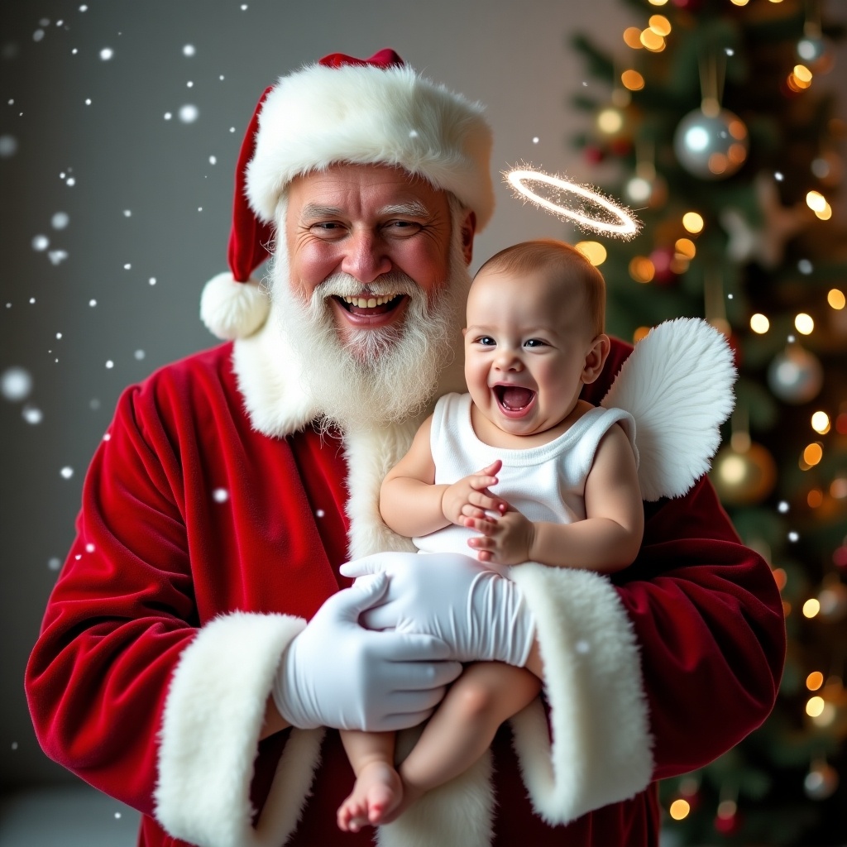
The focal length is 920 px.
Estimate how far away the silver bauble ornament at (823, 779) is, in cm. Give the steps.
Edges: (820, 760), (820, 799)
True size ≈ 12.6 cm
Size in the image = 799 - 760 = 39 px
Distance = focal length · true size / size in the image = 920 · 12.6 / 39 = 297.2 cm
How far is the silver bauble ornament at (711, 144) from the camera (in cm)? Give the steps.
Edges: (674, 144), (747, 144)
True size ≈ 22.2 cm
Size in the image = 747 - 674 = 73 px
Distance = focal length · true size / size in the image = 920 · 22.2 / 73 = 279.8 cm
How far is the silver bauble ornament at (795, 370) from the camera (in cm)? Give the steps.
Edges: (795, 344), (795, 403)
True size ≈ 18.2 cm
Size in the image = 403 - 344 = 59 px
Distance = focal length · true size / size in the image = 920 · 18.2 / 59 = 283.8 cm
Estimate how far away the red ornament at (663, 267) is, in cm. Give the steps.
Edges: (661, 247), (661, 282)
True size ≈ 10.8 cm
Size in the image = 282 - 247 = 35 px
Distance = focal length · true size / size in the image = 920 · 10.8 / 35 = 283.9 cm
